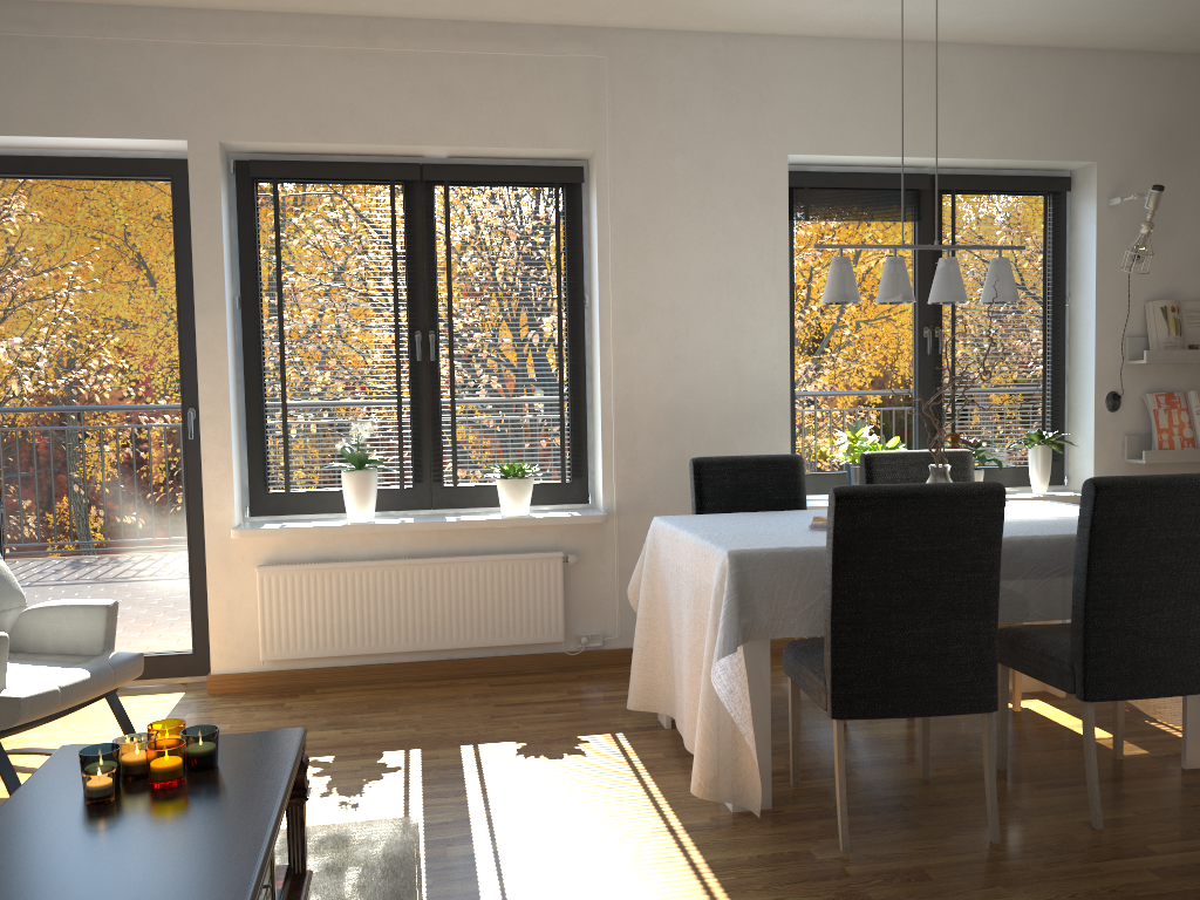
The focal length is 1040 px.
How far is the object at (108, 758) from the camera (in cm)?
212.9
